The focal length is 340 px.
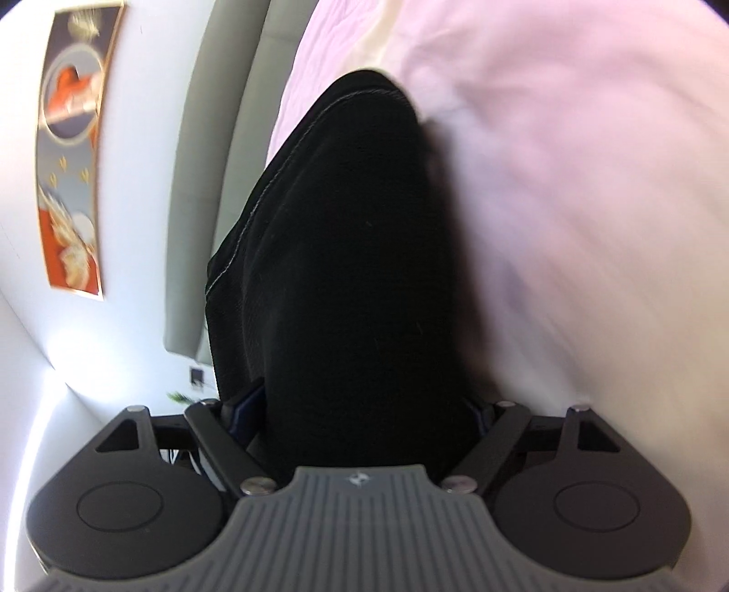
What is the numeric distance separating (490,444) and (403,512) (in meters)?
0.033

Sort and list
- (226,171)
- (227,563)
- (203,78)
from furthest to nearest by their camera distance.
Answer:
(226,171)
(203,78)
(227,563)

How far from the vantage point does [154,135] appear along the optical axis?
101.2 centimetres

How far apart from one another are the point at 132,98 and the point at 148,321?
1207mm

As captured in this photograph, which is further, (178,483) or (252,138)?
(252,138)

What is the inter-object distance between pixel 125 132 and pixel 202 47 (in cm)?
53.1

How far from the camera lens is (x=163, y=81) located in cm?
87.8

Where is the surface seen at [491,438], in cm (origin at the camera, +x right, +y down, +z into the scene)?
(3.3, 3.3, 7.2)

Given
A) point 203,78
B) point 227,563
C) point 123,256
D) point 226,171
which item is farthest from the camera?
point 123,256

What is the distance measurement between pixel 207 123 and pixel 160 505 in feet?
3.782

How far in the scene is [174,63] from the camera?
843 mm

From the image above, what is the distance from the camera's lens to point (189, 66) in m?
0.866

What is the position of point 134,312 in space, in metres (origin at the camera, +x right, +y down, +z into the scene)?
(-1.250, 0.047, 1.564)

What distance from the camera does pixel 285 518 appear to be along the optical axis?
0.146 feet

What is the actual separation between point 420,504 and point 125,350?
7.403 ft

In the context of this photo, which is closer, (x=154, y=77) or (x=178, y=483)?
(x=178, y=483)

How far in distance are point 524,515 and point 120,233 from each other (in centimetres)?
171.4

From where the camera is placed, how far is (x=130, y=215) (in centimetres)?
121.4

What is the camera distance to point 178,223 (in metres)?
1.176

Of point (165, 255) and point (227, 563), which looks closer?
point (227, 563)

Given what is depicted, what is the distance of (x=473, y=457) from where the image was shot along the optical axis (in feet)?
0.213

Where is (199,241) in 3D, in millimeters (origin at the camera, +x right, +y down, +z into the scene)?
(-632, -255, 1214)

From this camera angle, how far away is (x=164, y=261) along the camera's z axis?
1405 millimetres
